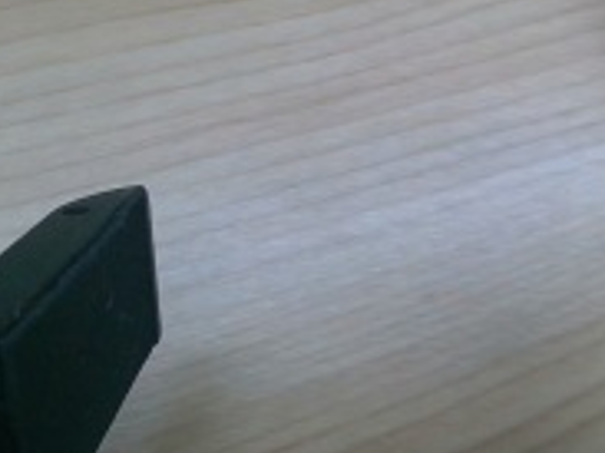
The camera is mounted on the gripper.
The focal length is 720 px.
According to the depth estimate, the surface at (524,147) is 14 centimeters from the camera.
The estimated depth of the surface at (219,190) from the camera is 13 centimeters.
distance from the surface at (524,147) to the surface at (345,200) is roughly 4 centimeters
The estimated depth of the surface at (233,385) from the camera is 12 centimeters.
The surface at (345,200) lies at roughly 13 centimeters from the camera.
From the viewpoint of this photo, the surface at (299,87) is 14 centimeters away.
